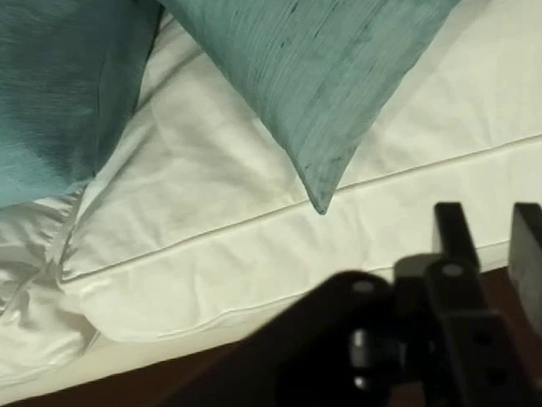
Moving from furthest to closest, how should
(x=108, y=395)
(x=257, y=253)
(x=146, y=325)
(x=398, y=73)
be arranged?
(x=108, y=395)
(x=146, y=325)
(x=257, y=253)
(x=398, y=73)

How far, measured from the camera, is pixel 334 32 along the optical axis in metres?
0.488

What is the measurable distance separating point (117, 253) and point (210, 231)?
101 millimetres

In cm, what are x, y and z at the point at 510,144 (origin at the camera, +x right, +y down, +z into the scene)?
(23.1, -5.7, 56.9)

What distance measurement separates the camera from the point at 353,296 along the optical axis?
0.116 meters

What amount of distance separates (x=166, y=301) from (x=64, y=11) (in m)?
0.313

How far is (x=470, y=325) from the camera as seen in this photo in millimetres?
97

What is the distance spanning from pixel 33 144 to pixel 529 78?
0.452 meters

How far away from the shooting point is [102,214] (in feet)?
2.234

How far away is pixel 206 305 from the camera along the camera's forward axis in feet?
2.204

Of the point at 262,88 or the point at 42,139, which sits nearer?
the point at 262,88

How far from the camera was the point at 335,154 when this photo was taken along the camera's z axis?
54.0 cm

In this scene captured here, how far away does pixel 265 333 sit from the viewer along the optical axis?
0.108 m

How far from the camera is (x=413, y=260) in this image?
136 millimetres

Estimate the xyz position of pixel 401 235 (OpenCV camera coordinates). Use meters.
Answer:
(0.134, 0.033, 0.625)

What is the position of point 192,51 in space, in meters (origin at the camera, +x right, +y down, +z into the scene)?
(-0.084, -0.168, 0.700)

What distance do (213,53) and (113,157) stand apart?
0.555 ft

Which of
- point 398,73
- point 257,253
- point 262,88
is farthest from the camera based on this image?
point 257,253

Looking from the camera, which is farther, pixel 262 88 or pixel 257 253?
pixel 257 253

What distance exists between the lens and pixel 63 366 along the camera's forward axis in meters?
0.797

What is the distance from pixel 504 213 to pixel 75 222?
458 mm

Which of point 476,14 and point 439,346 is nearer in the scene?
point 439,346

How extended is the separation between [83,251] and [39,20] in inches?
9.23
